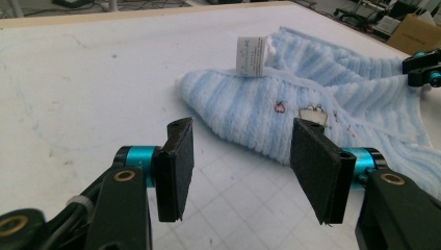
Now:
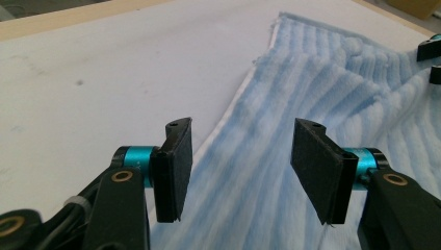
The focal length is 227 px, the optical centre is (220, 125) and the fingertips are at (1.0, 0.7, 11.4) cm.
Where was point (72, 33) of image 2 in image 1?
[110, 25]
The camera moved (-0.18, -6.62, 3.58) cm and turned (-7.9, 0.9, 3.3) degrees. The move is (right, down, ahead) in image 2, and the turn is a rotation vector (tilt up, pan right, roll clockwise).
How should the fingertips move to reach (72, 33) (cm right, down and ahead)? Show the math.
Same point in image 1: (110, 25)
Lens distortion: small
Without the rotation = (110, 25) rotated by (7.9, -0.9, -3.3) degrees = (90, -9)
Shift in y = -9 - 33 = -42 px
Pixels from centre = -9 - 125 = -134 px
Depth = (focal length × move down - pixels from centre × move ahead) / shift = (227 × (-6.62) - (-134) × 3.58) / (-42) = (-1502.74 - (-479.72)) / (-42) = -1023.02 / (-42) = 24.4 cm
Right of the camera ≈ -16.2 cm
Down from the camera ≈ -9.9 cm
Offset = (right, down, depth) - fingertips = (-16.2, -9.9, 24.4) - (1.0, 0.7, 11.4) = (-17.2, -10.6, 13.0) cm
Between the fingers? no
